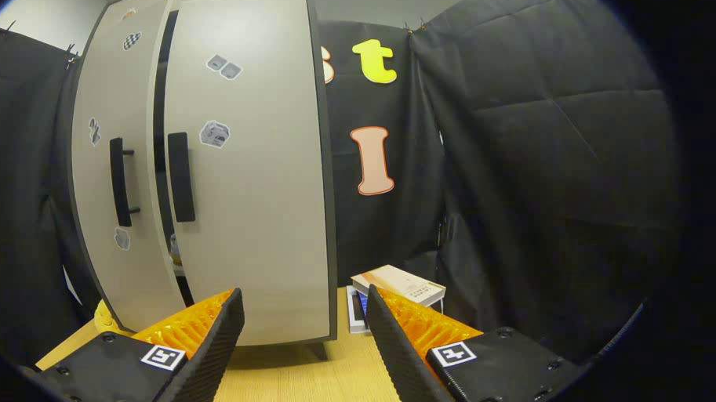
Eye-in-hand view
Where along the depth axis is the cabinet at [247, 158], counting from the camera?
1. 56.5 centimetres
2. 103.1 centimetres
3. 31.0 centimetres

3.

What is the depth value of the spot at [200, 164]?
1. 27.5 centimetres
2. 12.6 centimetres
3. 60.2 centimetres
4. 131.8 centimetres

1.

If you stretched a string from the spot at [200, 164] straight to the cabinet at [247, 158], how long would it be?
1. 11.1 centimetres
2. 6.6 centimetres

2.

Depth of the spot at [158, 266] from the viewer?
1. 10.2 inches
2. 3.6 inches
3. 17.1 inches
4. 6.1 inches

1.

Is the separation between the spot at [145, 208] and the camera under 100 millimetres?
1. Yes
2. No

2.

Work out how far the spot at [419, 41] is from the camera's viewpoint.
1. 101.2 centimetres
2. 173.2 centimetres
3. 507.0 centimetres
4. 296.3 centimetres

1.

